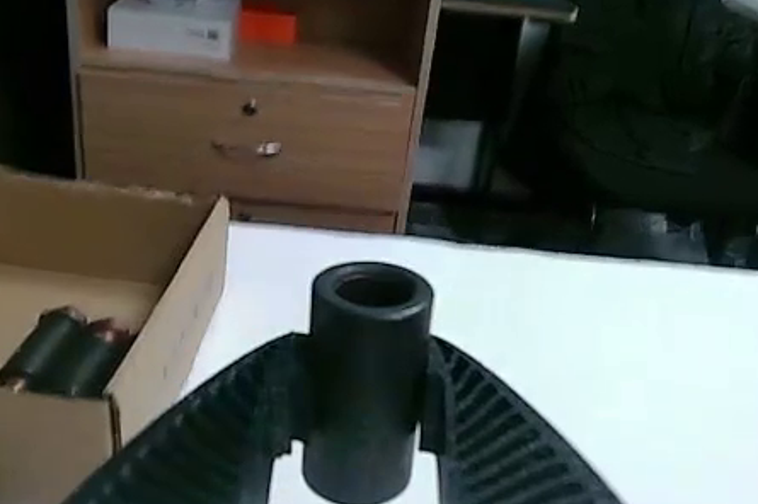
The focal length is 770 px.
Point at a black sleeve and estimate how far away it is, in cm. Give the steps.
Position in the image: (370, 344)
Edge pixels: (313, 380), (425, 389)
Size in pixels = sqrt((425 - 313)^2 + (389 - 380)^2) = 112 px
Actual size ≈ 1.9 cm
Distance = focal length * actual size / size in pixels = 770 * 1.9 / 112 = 13.1 cm
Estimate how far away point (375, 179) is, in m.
1.251
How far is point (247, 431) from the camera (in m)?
0.105
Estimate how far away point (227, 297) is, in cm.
36.9
